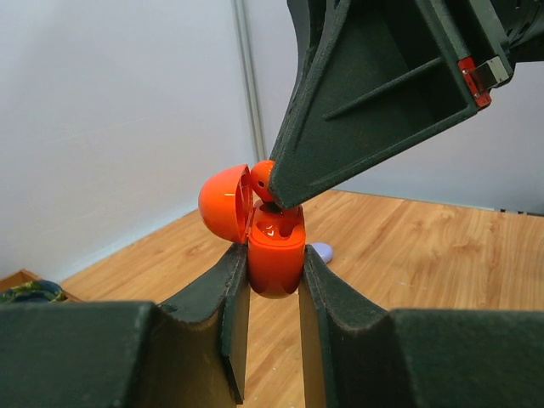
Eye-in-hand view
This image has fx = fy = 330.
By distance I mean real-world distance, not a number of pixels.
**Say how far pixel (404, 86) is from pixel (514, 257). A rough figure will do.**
0.51 m

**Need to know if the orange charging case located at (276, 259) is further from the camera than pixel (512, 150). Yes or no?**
no

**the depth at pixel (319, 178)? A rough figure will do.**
0.12 m

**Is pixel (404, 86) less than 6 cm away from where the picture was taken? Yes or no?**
no

